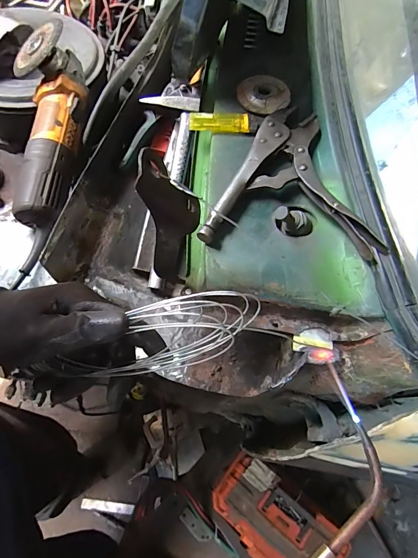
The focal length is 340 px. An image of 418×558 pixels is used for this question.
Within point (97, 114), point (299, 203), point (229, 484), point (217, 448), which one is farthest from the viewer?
point (217, 448)

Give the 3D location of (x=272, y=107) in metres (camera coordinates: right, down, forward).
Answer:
(0.078, -0.212, 0.420)

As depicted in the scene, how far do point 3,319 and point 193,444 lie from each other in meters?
1.119

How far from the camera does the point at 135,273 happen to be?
1.495 feet

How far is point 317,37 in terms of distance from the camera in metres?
0.471

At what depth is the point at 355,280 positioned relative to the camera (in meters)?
0.334

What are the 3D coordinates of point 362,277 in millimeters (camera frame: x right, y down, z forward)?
(149, -2, 331)

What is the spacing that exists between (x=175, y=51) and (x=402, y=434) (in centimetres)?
45.5

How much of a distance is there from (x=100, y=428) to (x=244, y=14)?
1.262 m

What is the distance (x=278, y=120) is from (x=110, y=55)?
0.519 metres

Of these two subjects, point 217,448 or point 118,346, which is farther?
point 217,448

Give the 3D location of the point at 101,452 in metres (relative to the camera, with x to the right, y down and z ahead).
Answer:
(-0.374, 0.604, 1.185)

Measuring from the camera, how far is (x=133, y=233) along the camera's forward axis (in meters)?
0.475

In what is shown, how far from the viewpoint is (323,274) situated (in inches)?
13.42

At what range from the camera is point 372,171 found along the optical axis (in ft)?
1.158

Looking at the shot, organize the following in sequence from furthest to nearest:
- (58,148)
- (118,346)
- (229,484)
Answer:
(229,484) → (58,148) → (118,346)

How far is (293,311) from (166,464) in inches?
42.00

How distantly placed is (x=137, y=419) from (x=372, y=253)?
3.854ft

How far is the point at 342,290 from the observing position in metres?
0.334

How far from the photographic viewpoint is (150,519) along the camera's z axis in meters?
1.119

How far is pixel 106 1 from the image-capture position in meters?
0.793

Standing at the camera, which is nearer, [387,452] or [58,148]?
[387,452]

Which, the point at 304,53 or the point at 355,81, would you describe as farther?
the point at 304,53
